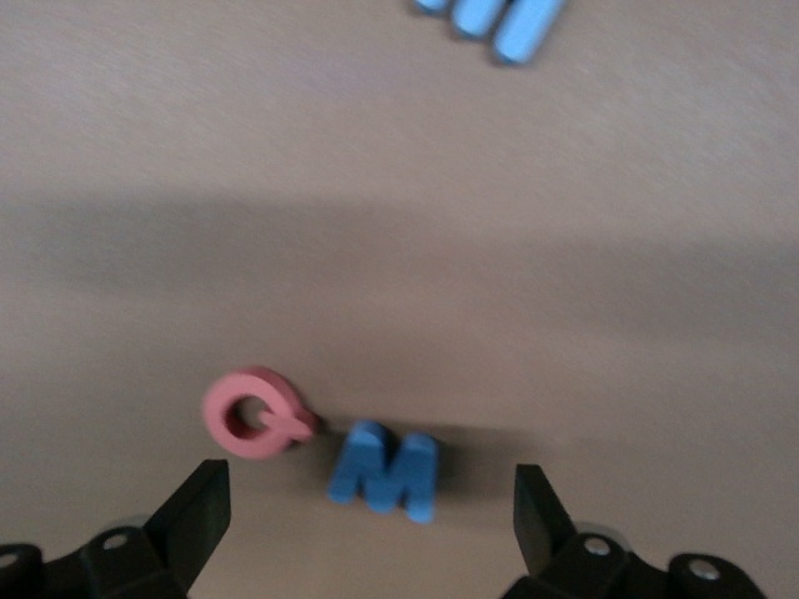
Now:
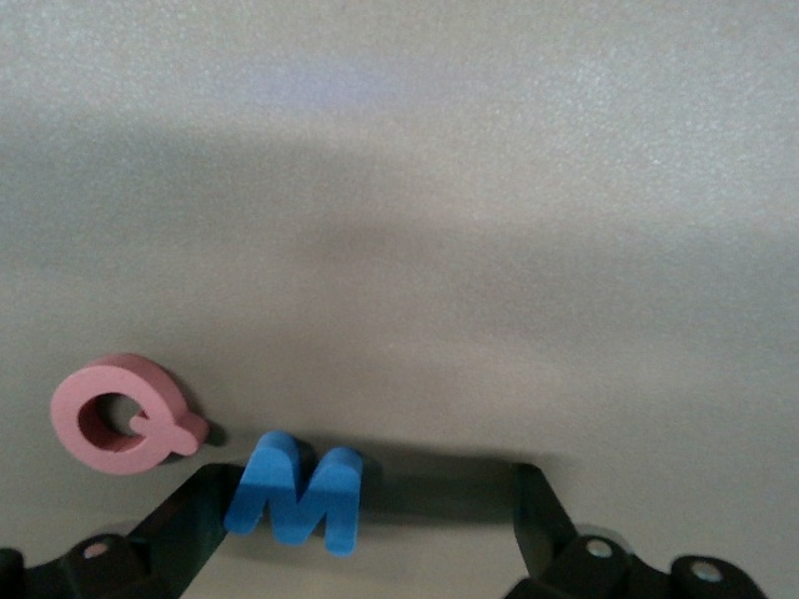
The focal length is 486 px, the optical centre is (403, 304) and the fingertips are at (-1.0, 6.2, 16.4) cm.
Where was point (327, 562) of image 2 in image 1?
[411, 527]
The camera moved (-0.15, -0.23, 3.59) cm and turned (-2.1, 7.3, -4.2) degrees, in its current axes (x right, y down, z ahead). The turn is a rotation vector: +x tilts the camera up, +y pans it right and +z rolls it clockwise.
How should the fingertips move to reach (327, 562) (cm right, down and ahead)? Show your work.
Match in image 1: (411, 527)
Lens distortion: small
Without the rotation = (411, 527) rotated by (2.1, -7.3, 4.2) degrees = (334, 505)
Shift in y = 505 - 562 = -57 px
Pixels from centre = 505 - 304 = 201 px
Depth = (focal length · move down - pixels from centre · move ahead) / shift = (486 · (-0.23) - 201 · 3.59) / (-57) = (-111.78 - 721.59) / (-57) = -833.37 / (-57) = 14.6 cm
Right of the camera = (x - centre x) · depth / focal length = (327 - 403) · 14.6 / 486 = -2.3 cm
Down from the camera = (y - centre y) · depth / focal length = (562 - 304) · 14.6 / 486 = 7.8 cm
Offset = (right, down, depth) - fingertips = (-2.3, 7.8, 14.6) - (-1.0, 6.2, 16.4) = (-1.3, 1.6, -1.8) cm
Between the fingers? maybe
